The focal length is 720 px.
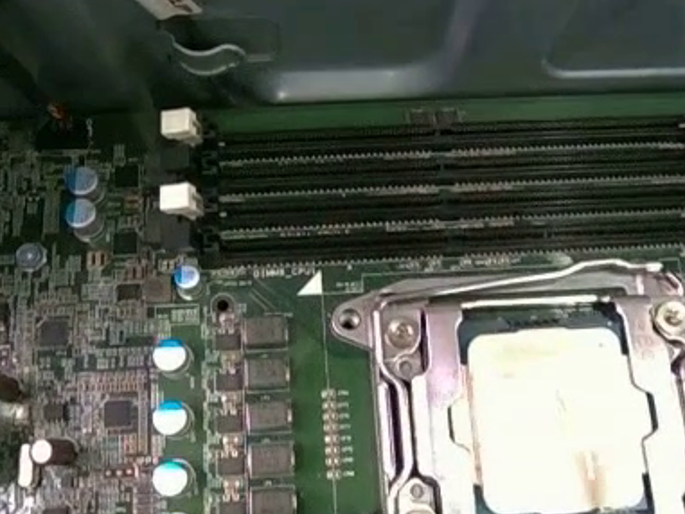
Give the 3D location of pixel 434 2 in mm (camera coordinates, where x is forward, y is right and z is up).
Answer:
(169, 21, 60)

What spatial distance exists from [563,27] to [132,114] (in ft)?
0.38

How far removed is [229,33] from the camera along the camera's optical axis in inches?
6.88

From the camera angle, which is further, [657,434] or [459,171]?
[459,171]

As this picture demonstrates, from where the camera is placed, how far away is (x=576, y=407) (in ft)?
0.56

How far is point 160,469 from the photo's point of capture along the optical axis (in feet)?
0.53

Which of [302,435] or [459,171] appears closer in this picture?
[302,435]

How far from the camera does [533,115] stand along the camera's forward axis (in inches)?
7.96

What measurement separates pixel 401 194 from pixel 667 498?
98 millimetres

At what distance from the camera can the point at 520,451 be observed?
0.553 ft

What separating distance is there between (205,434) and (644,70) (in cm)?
15.4

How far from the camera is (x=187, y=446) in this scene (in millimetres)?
172

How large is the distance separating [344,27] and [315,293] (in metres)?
0.07

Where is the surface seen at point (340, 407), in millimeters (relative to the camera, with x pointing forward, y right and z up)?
(177, -1, -37)

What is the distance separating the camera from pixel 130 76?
183 mm

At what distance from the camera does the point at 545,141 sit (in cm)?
19.9

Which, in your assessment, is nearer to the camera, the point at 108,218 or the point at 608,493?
the point at 608,493

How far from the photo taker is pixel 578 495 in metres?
0.17

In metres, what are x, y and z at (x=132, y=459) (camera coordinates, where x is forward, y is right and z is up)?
(0.170, -0.051, -0.049)

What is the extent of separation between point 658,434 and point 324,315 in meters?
0.09
